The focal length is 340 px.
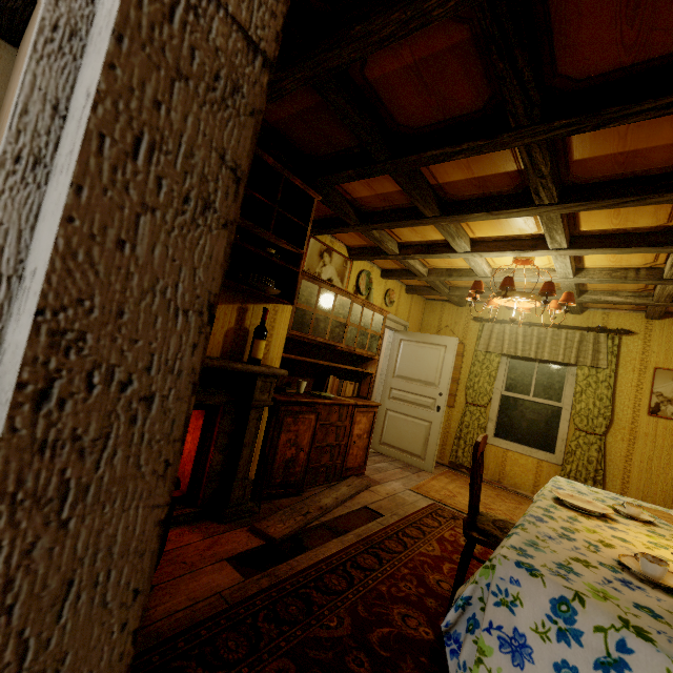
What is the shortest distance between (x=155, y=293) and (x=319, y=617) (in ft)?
6.91

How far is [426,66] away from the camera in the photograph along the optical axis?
5.49 ft

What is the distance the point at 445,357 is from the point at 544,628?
4.43 metres

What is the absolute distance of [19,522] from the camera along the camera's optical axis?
0.40 meters

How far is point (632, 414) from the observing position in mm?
4461

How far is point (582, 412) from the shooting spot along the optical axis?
4676 millimetres

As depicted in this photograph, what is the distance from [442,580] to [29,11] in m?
4.18

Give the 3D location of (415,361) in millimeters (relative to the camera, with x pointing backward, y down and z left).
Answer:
(-5543, 407, -1308)

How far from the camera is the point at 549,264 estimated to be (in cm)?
373

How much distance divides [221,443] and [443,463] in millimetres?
4409

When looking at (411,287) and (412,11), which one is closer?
(412,11)

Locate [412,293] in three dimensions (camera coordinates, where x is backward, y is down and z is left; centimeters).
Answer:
(-589, -75, -134)

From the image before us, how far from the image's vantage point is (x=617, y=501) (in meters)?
2.26

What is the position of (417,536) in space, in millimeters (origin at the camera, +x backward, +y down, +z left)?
(-3016, 1795, -730)

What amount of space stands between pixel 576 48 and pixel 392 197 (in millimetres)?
1647

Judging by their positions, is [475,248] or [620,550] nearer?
[620,550]

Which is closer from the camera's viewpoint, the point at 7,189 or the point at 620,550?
the point at 7,189

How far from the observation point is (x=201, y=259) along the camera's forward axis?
1.76 ft

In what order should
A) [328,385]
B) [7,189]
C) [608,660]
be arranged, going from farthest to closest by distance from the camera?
[328,385]
[608,660]
[7,189]

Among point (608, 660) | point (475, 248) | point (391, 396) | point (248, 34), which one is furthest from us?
point (391, 396)

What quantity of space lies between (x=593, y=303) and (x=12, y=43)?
5849 millimetres

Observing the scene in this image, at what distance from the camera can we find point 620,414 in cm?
453

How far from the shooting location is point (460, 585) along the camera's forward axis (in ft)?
6.46
